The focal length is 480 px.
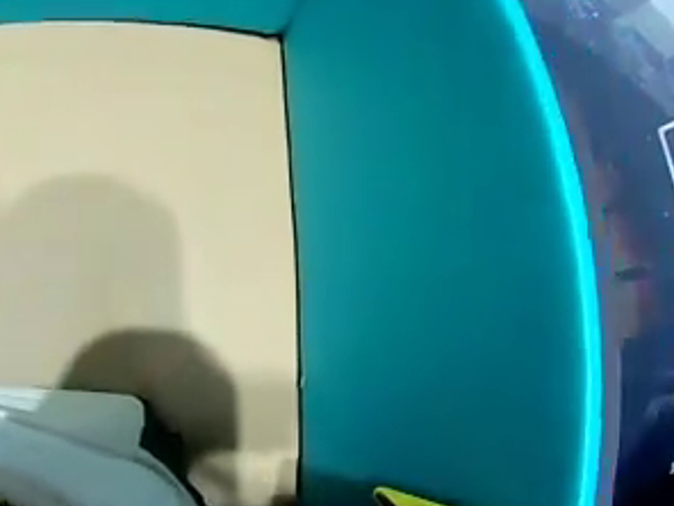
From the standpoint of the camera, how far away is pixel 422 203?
0.131 meters

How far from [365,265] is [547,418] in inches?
3.26

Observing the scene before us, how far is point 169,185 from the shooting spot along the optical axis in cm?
19.0

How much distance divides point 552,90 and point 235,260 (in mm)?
140

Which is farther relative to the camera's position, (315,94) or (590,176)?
(590,176)

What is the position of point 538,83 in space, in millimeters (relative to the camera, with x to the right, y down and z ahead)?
(46, -38, 96)

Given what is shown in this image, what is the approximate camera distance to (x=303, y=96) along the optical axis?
205mm

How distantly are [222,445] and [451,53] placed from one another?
0.520 feet

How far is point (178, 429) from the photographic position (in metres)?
0.168

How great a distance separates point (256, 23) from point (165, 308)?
14.7cm

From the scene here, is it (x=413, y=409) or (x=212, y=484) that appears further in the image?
(x=212, y=484)

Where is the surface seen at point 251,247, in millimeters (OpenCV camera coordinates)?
(-35, -3, 200)

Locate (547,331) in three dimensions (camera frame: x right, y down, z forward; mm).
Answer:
(43, 14, 90)

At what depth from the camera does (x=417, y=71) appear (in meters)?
0.133

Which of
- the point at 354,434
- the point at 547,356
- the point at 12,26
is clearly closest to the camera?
the point at 547,356

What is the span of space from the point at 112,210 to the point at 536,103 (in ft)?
0.512

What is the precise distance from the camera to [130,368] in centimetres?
16.6

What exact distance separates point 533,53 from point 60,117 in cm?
17.8

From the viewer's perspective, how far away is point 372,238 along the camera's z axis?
15.5 cm

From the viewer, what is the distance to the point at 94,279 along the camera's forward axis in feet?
0.550

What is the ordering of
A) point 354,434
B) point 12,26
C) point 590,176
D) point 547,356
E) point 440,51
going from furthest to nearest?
point 590,176 → point 12,26 → point 354,434 → point 440,51 → point 547,356

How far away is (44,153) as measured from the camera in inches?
6.66

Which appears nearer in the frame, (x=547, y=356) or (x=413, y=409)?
(x=547, y=356)
